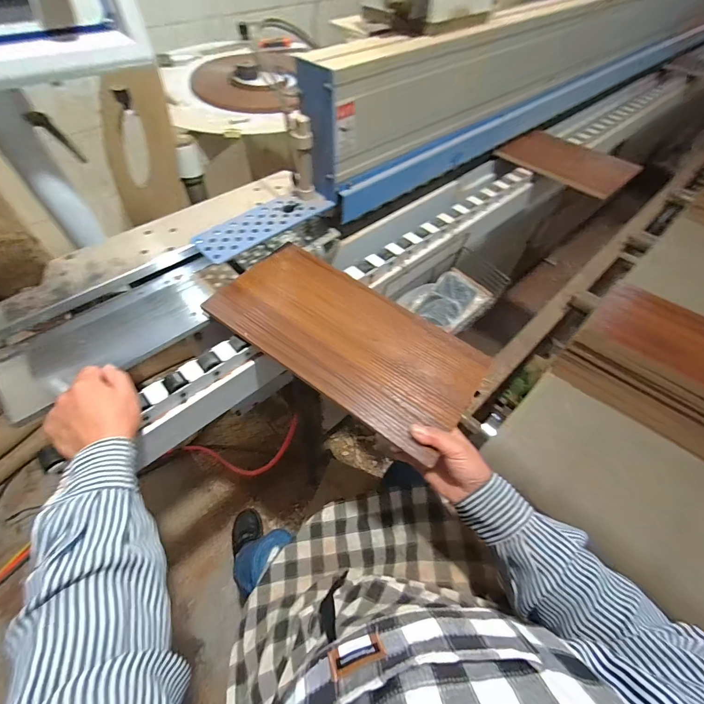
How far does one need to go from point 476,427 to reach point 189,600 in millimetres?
1011

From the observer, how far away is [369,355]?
1.550 ft

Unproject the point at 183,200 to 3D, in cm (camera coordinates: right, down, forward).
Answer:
(-51.5, -45.9, 103.7)

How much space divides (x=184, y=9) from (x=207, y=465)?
2.483 meters

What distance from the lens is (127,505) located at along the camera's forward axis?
0.324m

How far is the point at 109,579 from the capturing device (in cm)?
27.6

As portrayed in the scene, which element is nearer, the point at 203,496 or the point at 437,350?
the point at 437,350

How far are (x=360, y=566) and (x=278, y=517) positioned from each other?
2.389 ft

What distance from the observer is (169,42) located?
204.0 centimetres

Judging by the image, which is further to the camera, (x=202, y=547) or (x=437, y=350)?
(x=202, y=547)

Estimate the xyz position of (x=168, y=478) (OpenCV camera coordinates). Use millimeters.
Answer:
(-664, 458, 1200)

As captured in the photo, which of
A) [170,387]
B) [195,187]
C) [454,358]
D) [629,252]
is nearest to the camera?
[170,387]

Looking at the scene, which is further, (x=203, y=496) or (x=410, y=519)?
(x=203, y=496)

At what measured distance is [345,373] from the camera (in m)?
0.453

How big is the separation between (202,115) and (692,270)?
4.940 feet

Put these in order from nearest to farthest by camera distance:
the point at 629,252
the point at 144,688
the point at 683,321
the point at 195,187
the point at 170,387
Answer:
the point at 144,688, the point at 170,387, the point at 683,321, the point at 195,187, the point at 629,252

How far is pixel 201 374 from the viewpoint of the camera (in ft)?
1.471

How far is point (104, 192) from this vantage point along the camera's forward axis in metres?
1.701

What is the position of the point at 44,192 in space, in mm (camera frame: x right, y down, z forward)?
(-507, -262, 559)

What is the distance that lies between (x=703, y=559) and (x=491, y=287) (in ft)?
1.934

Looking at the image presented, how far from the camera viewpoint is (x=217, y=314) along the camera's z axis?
0.483 metres

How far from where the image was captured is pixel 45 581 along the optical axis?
0.253 meters

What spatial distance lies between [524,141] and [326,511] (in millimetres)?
1063
